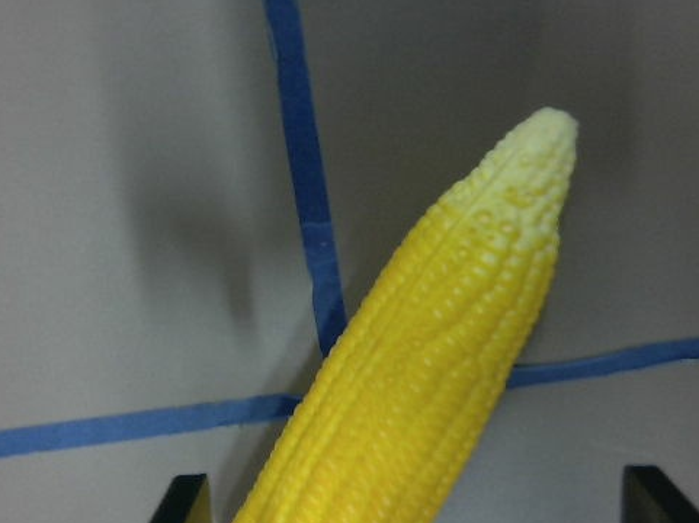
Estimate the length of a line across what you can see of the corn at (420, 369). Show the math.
Physical size ≈ 4.6 cm
Edges: (347, 328), (492, 409)
Size in pixels = √((492 − 347)² + (409 − 328)²) = 166 px
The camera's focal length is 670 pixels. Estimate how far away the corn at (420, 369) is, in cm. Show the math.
Distance = focal length × physical size / size in pixels = 670 × 4.6 / 166 = 18.6 cm
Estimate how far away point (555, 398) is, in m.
0.231
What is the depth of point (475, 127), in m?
0.209
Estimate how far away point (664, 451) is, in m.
0.237
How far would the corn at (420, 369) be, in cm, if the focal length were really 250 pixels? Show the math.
Distance = focal length × physical size / size in pixels = 250 × 4.6 / 166 = 6.9 cm
